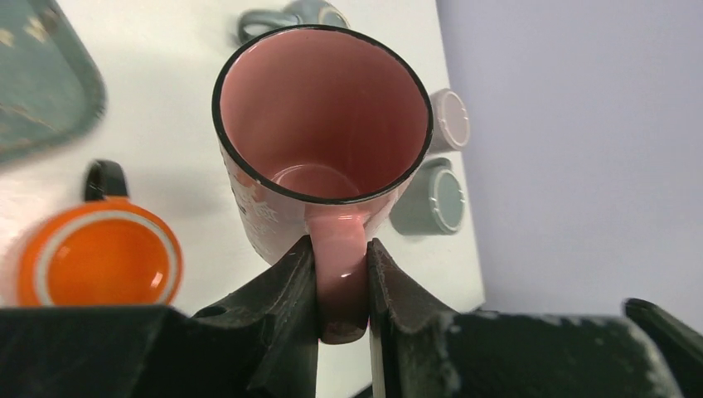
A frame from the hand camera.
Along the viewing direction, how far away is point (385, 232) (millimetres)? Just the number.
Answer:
537
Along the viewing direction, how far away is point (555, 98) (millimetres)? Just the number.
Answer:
690
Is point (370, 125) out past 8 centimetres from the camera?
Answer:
yep
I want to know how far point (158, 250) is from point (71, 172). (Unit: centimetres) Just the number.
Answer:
11
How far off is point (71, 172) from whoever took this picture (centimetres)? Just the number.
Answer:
26
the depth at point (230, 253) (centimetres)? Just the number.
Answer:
35
